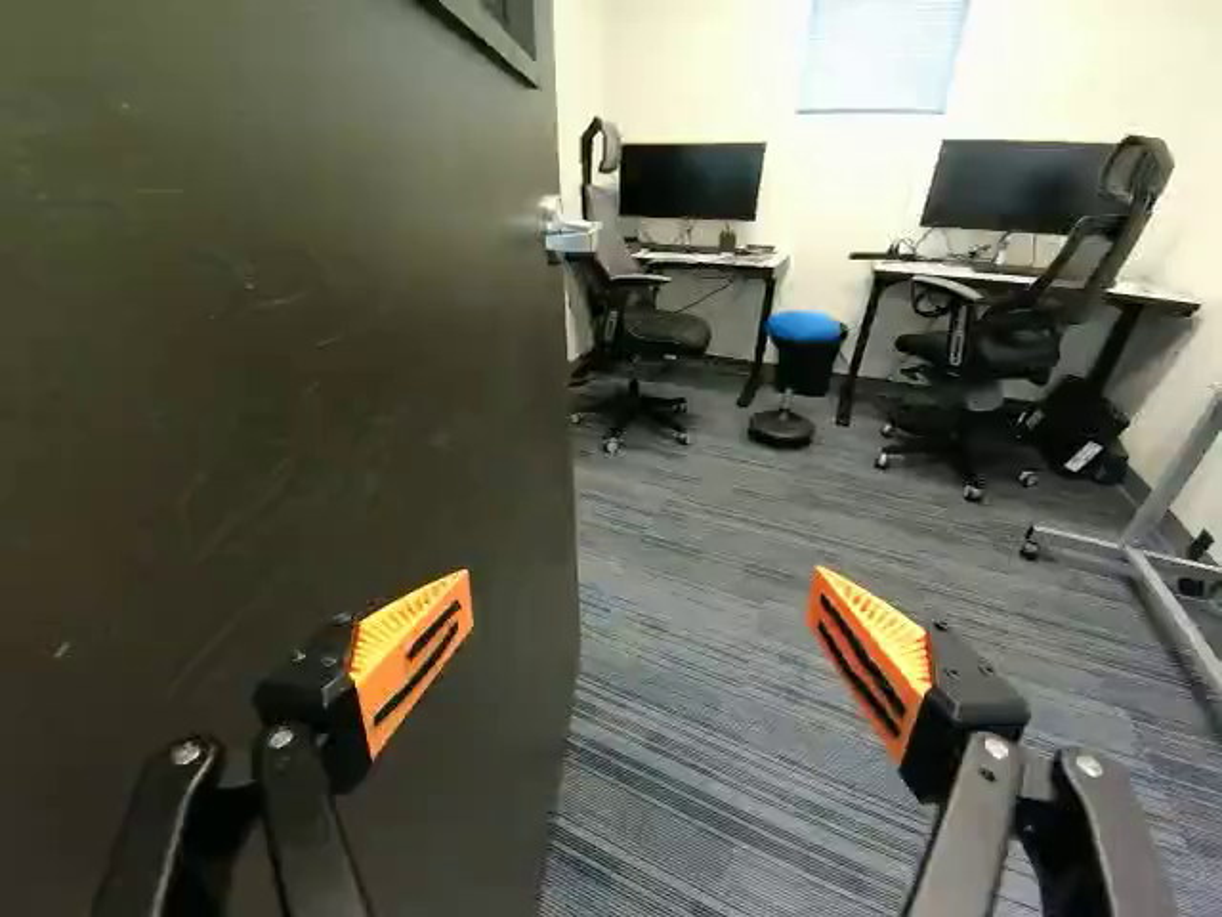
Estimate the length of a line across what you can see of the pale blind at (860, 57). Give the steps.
True size ≈ 69.8 cm
Edge pixels: (802, 57), (955, 57)
Size in the image = 955 − 802 = 153 px
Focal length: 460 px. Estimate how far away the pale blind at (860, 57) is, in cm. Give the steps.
Distance = focal length × true size / size in the image = 460 × 69.8 / 153 = 209.9 cm
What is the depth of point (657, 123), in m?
2.65
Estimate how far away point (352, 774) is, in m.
0.12
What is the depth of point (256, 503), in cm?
20.9
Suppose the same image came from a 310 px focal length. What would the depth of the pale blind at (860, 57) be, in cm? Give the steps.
Distance = focal length × true size / size in the image = 310 × 69.8 / 153 = 141.4 cm
